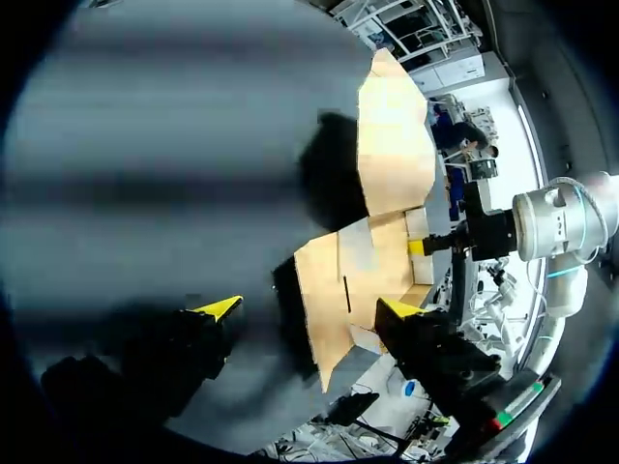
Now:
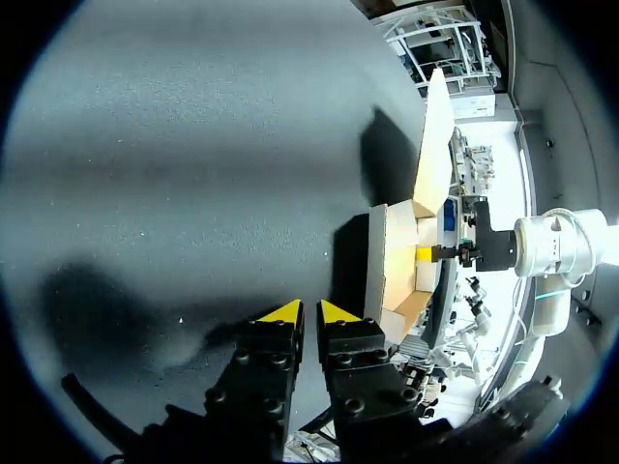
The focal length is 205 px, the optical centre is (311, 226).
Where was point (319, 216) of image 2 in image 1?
[260, 256]
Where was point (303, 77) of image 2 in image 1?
[220, 123]
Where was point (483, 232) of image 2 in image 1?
[474, 219]
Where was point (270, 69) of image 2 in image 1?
[182, 133]
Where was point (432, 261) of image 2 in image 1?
[425, 254]
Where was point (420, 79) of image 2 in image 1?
[403, 53]
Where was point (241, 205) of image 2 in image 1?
[182, 270]
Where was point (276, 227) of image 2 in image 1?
[217, 279]
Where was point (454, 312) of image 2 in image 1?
[480, 281]
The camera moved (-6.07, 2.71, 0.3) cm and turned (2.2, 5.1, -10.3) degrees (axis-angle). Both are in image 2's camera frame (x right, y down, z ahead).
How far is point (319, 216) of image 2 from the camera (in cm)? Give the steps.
Match in image 1: (260, 256)
Lens distortion: small
Without the rotation = (260, 256) rotated by (-2.2, -5.1, 10.3) degrees = (234, 253)
Parallax in x = 234 - 319 = -85 px
Pixels from centre = 234 - 311 = -77 px
Depth = (focal length * move right - pixels from centre * move ahead) / parallax = (205 * (-6.07) - (-77) * 0.3) / (-85) = (-1244.35 - (-23.1)) / (-85) = -1221.25 / (-85) = 14.4 cm
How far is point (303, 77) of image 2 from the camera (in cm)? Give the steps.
Match in image 1: (220, 123)
Lens distortion: too large to triangulate
Depth by eye ~ 12.7 cm
